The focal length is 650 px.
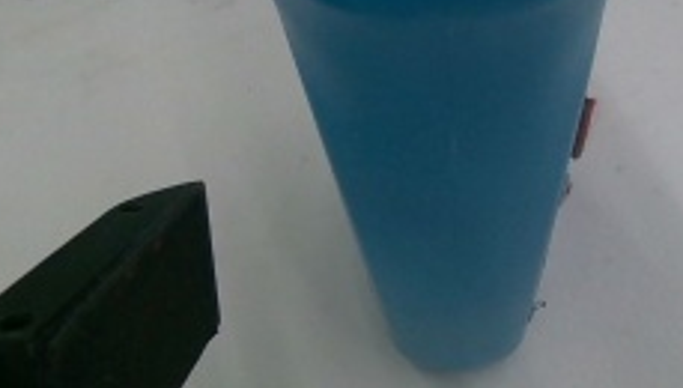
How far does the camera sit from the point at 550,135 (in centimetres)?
8.7

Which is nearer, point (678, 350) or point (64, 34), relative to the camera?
point (678, 350)

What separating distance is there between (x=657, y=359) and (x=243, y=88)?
0.176 metres

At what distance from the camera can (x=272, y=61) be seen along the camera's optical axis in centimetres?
26.1

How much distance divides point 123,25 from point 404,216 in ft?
0.715

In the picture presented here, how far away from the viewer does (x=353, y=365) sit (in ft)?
0.659

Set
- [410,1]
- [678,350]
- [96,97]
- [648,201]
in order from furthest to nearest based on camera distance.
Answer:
[96,97] > [648,201] > [678,350] > [410,1]

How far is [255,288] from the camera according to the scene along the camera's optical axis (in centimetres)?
21.9

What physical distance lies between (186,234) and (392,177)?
29 mm

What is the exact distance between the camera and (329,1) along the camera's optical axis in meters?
0.065

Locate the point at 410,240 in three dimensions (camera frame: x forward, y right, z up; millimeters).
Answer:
(110, 12, -8)

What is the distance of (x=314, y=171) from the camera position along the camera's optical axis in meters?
0.235

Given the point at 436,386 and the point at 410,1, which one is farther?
the point at 436,386

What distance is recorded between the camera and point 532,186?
97 mm

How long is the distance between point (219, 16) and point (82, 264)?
0.217 metres

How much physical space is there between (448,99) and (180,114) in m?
0.195

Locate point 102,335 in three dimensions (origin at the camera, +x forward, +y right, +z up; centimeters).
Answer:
(7.1, -2.4, -1.4)

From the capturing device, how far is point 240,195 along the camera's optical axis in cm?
23.5

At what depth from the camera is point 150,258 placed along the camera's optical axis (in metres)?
0.081

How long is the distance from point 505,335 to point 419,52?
0.113 metres

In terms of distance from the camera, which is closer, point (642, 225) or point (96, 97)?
point (642, 225)

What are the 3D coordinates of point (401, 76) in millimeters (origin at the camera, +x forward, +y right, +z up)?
(73, 7, 13)

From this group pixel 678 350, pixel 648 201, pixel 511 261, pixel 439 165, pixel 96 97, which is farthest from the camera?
pixel 96 97
